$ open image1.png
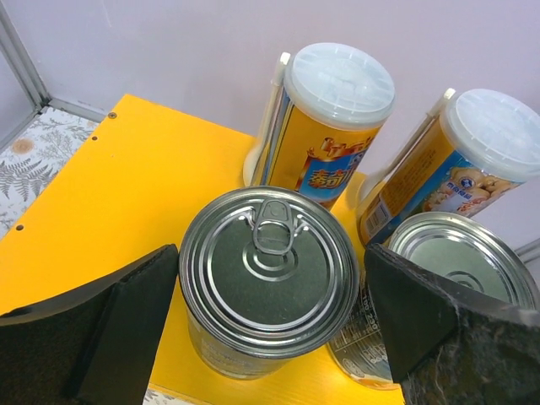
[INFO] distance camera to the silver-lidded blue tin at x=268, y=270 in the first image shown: 15.7 centimetres
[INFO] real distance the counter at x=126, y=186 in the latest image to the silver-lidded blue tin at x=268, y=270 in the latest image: 18.7 centimetres
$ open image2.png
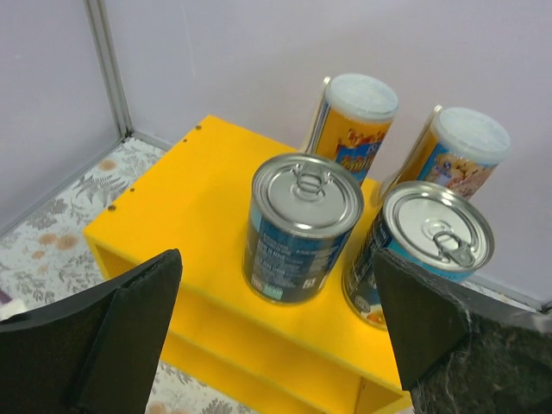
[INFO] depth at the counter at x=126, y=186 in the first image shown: 28.7 centimetres
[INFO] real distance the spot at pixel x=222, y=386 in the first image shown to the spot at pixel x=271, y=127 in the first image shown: 17.6 centimetres
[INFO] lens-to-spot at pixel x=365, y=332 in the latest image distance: 30.6 centimetres
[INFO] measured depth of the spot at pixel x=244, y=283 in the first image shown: 15.1 centimetres
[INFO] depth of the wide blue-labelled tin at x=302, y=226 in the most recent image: 23.6 centimetres
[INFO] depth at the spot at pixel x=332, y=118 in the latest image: 29.7 centimetres
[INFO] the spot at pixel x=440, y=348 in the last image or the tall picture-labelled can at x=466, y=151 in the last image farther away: the tall picture-labelled can at x=466, y=151 in the last image
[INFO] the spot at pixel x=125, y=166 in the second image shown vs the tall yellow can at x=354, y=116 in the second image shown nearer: the tall yellow can at x=354, y=116 in the second image shown
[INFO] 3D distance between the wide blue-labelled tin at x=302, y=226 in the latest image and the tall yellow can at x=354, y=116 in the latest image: 11.1 centimetres
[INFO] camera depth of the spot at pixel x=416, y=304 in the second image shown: 10.1 centimetres
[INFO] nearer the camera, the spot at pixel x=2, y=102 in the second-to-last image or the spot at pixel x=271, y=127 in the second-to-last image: the spot at pixel x=271, y=127 in the second-to-last image
